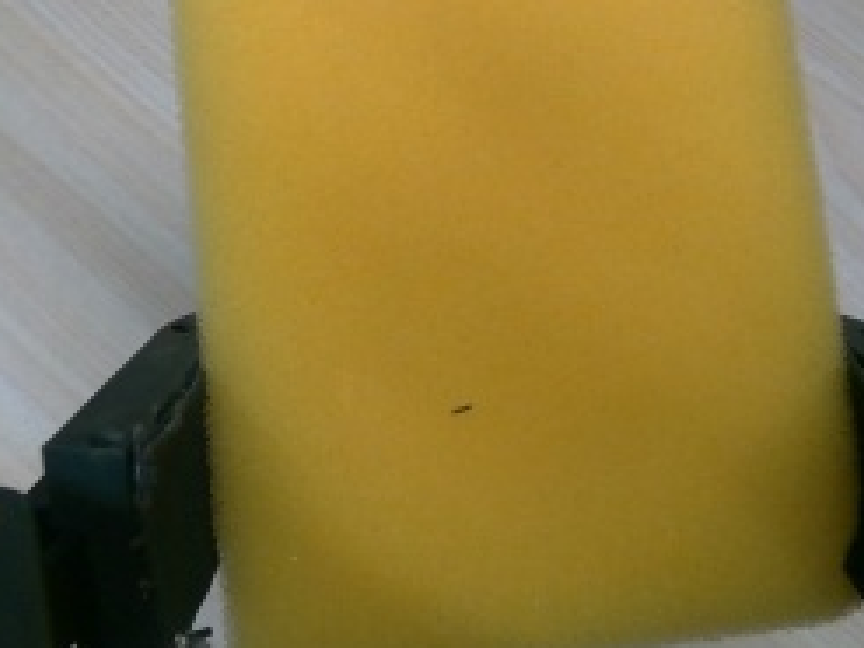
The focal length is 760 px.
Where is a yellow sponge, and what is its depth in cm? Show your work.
Pixel: (529, 436)
Edge pixels: (204, 292), (825, 239)
Span in the image = sqrt((825 - 204)**2 + (292 - 239)**2) = 623 px
Actual span ~ 6.8 cm
Depth = focal length * actual span / span in the image = 760 * 6.8 / 623 = 8.3 cm
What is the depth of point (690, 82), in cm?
8.3
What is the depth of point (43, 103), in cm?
19.2
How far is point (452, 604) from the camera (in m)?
0.079
